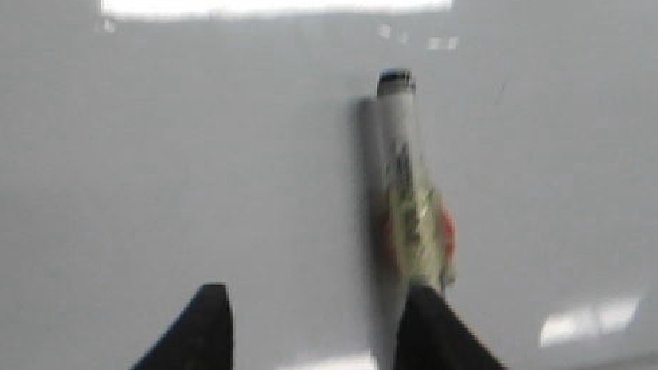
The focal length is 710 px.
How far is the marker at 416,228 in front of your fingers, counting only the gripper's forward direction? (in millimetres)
143 millimetres along the approach axis.

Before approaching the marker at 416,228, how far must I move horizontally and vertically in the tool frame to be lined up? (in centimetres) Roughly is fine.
You'd move 4 centimetres right and 6 centimetres down.

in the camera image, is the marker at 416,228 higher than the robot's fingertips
Yes.

